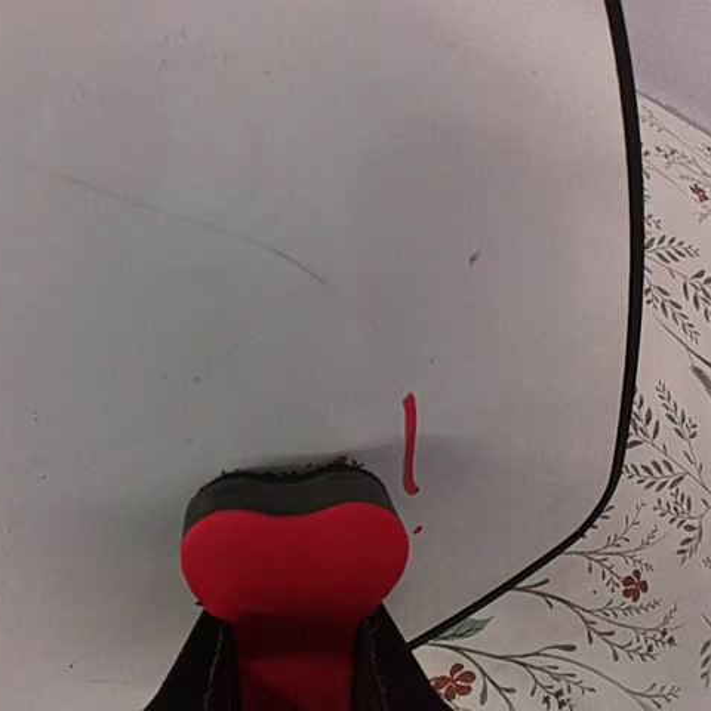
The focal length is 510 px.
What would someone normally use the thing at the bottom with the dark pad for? It is normally used to wipe marker off a whiteboard.
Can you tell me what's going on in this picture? A red-handled eraser with a dark pad is on a black-edged white board near a short red line, with a floral-patterned surface showing at the right.
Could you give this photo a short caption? A red and black eraser beside a short red mark on a whiteboard.
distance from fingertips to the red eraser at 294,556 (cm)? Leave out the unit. 2.7
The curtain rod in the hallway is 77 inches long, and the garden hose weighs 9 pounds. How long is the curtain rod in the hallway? The curtain rod is 77 inches long.
